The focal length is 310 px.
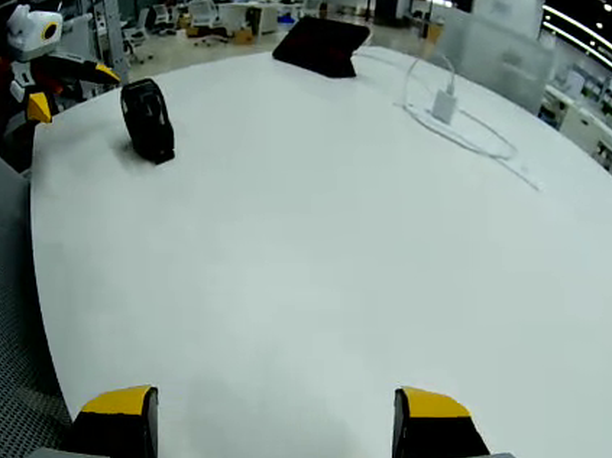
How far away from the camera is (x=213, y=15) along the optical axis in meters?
3.672

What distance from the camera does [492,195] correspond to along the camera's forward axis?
12.47 inches

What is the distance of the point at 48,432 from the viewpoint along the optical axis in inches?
4.28

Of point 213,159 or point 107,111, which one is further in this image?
point 107,111

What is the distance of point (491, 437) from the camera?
0.138m

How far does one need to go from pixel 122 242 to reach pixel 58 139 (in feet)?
1.094

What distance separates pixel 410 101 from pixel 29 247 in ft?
2.003

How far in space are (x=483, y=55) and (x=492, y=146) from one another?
2.657 feet

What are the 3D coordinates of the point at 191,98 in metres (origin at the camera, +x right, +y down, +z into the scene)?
(-0.181, -0.214, 0.442)

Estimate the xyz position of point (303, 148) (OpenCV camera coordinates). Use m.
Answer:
(-0.002, -0.093, 0.343)

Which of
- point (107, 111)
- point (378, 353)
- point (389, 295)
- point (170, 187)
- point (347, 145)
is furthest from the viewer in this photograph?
point (107, 111)

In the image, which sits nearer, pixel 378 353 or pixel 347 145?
pixel 378 353

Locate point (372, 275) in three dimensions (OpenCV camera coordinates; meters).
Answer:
(0.050, 0.034, 0.223)

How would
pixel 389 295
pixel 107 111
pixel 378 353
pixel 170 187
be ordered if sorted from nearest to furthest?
pixel 378 353
pixel 389 295
pixel 170 187
pixel 107 111

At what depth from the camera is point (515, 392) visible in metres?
0.159

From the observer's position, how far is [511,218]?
0.289 meters

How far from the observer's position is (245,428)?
14.0 centimetres

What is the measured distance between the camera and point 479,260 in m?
0.242

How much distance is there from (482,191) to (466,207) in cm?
5.2

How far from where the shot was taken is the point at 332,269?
22.4 centimetres

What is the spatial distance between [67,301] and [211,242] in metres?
0.128

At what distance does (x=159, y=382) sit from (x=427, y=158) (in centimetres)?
36.2

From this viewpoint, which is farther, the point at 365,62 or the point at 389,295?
the point at 365,62
